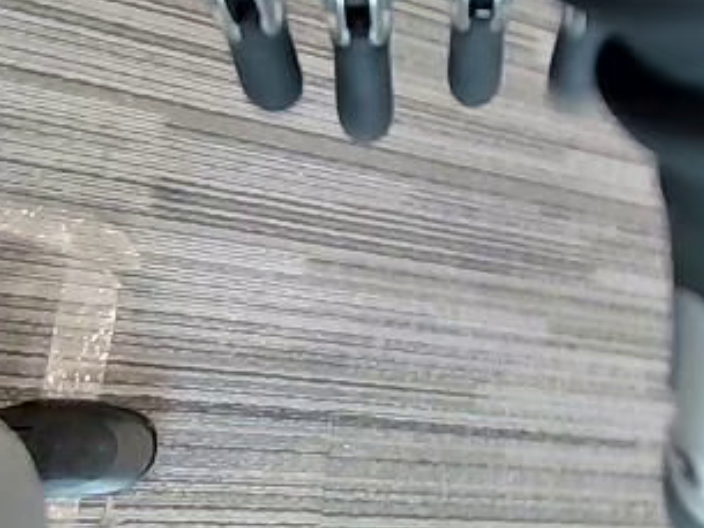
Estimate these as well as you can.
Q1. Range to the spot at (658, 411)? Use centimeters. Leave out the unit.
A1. 70.1

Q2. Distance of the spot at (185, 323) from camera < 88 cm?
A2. Yes.

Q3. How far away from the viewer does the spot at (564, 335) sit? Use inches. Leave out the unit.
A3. 26.8

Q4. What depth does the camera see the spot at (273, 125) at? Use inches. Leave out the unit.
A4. 24.5

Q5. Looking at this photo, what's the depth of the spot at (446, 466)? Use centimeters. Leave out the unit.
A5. 63.3

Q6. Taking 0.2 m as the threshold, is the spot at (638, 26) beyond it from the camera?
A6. No.

